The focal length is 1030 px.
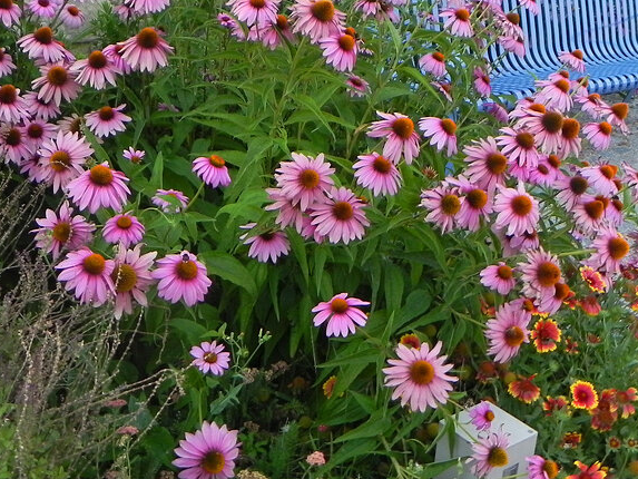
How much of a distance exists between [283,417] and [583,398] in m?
0.69

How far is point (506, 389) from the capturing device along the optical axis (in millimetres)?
2495

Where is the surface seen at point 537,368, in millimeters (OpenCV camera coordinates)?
(541, 318, 2585)

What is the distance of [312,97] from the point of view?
233cm

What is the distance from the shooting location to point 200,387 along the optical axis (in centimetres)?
206

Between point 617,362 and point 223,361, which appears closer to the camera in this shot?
point 223,361

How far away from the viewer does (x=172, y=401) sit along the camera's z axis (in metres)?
2.17

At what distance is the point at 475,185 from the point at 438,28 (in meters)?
1.57

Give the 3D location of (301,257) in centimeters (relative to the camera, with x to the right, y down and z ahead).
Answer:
(-4, 4, 205)

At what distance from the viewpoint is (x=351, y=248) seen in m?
2.09

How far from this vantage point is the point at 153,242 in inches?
80.6

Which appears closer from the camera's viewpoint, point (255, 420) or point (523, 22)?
point (255, 420)

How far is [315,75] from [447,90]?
441mm

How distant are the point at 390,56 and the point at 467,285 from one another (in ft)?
2.30

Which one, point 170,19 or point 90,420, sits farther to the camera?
point 170,19

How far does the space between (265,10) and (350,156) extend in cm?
39

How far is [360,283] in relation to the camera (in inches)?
90.2

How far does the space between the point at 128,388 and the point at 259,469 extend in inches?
15.5

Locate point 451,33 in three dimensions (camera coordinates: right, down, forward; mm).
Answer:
(344, -535, 2672)

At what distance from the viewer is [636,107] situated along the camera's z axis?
20.0ft

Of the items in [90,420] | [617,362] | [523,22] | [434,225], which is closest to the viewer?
[90,420]

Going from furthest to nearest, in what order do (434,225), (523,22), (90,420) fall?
(523,22) → (434,225) → (90,420)

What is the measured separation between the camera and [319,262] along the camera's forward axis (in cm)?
207
